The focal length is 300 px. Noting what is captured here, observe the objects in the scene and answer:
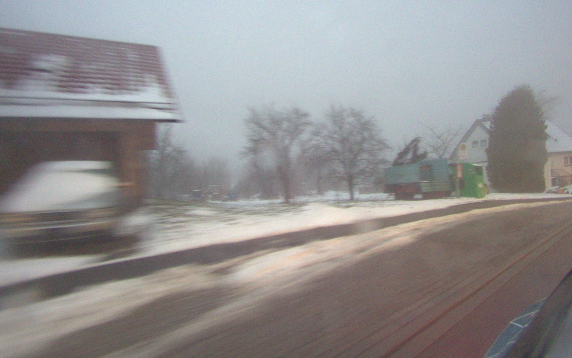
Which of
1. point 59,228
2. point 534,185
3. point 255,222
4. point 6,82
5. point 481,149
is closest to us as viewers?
point 59,228

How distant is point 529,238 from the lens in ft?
23.3

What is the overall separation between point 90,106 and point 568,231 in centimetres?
1372

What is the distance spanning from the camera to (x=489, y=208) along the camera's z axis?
12915 mm

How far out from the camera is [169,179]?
38168mm

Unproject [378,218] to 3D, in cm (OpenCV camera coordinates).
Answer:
(309, 132, 946)

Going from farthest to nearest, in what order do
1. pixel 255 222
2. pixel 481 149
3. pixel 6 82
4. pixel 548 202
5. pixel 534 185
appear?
pixel 481 149, pixel 534 185, pixel 548 202, pixel 6 82, pixel 255 222

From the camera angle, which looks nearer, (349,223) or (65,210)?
(65,210)

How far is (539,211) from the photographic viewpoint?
12566 mm

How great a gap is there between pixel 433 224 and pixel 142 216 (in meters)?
8.49

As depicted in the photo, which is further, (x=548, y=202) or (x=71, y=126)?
(x=548, y=202)

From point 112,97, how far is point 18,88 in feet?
7.85

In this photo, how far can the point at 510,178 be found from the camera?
2619cm

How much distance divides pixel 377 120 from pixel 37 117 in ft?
58.9

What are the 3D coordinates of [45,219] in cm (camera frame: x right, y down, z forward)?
(-376, 67, 469)

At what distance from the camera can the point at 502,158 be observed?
26315 millimetres

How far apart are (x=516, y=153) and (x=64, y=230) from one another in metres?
31.4

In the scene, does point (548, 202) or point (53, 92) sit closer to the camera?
point (53, 92)

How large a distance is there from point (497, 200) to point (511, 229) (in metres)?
9.23

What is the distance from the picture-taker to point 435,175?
19551 millimetres

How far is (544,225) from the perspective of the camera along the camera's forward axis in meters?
8.96

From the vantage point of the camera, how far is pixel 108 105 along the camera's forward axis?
27.7 feet

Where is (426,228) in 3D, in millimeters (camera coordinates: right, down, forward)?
(4181, 1468, 8576)
